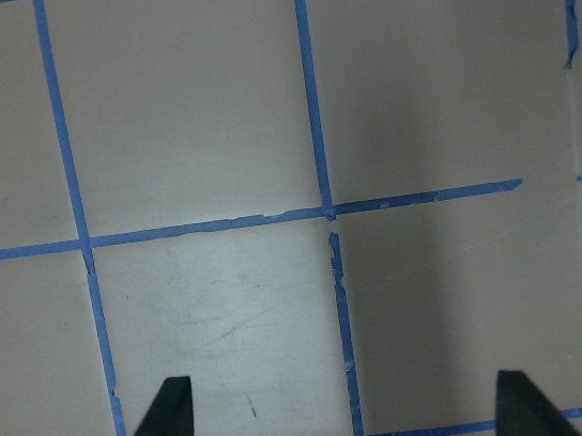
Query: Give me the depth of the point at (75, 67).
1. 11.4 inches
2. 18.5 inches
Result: 2. 18.5 inches
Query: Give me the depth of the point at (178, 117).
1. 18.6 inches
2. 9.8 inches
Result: 1. 18.6 inches
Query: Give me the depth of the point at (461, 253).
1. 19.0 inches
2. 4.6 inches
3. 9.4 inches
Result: 1. 19.0 inches
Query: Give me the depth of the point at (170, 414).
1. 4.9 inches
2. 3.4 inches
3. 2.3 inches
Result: 1. 4.9 inches
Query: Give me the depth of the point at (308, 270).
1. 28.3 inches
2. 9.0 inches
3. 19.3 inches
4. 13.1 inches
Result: 3. 19.3 inches
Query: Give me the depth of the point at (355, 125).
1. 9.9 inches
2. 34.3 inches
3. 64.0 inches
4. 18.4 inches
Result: 4. 18.4 inches
